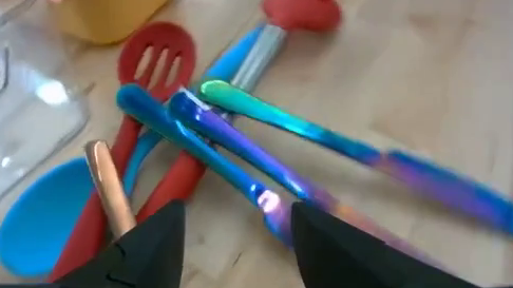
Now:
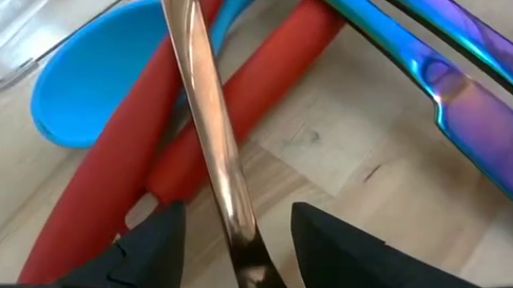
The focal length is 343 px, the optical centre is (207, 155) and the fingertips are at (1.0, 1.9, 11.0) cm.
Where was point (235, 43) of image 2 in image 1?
[140, 186]
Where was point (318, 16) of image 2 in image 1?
[190, 165]
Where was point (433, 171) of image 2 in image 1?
[270, 254]
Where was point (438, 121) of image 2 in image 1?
[264, 224]
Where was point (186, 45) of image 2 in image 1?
[107, 191]
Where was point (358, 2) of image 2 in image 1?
[213, 153]
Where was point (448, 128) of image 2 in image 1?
[269, 227]
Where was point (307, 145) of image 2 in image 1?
[197, 245]
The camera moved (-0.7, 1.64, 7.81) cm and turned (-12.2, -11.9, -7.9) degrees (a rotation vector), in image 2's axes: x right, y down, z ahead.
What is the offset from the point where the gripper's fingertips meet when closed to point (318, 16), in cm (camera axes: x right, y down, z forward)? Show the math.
Match in image 1: (190, 165)
Lens distortion: small
With the camera's turn undone = (190, 165) rotated by (12.2, 11.9, 7.9) degrees = (266, 93)
Disparity in y = 93 - 16 = 77 px
Pixels from centre = 93 - 155 = -62 px
Depth = (focal length * move down - pixels from centre * move ahead) / disparity = (343 * 1.64 - (-62) * 7.81) / 77 = (562.52 - (-484.22)) / 77 = 1046.74 / 77 = 13.6 cm
Right of the camera = (x - centre x) * depth / focal length = (318 - 207) * 13.6 / 343 = 4.4 cm
Down from the camera = (y - centre y) * depth / focal length = (16 - 155) * 13.6 / 343 = -5.5 cm
Offset = (right, down, depth) - fingertips = (4.4, -5.5, 13.6) - (1.0, 1.9, 11.0) = (3.4, -7.4, 2.6) cm
Is that point where the fingertips would close? no
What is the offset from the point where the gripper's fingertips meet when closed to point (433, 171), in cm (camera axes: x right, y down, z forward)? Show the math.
Match in image 1: (270, 254)
Lens distortion: small
With the camera's turn undone = (270, 254) rotated by (12.2, 11.9, 7.9) degrees = (334, 194)
Disparity in x = 334 - 433 = -99 px
Pixels from centre = 334 - 207 = 127 px
Depth = (focal length * move right - pixels from centre * move ahead) / disparity = (343 * (-0.7) - 127 * 7.81) / (-99) = (-240.1 - 991.87) / (-99) = -1231.97 / (-99) = 12.4 cm
Right of the camera = (x - centre x) * depth / focal length = (433 - 207) * 12.4 / 343 = 8.2 cm
Down from the camera = (y - centre y) * depth / focal length = (171 - 155) * 12.4 / 343 = 0.6 cm
Offset = (right, down, depth) - fingertips = (8.2, 0.6, 12.4) - (1.0, 1.9, 11.0) = (7.2, -1.3, 1.4) cm
Is that point where the fingertips would close? no
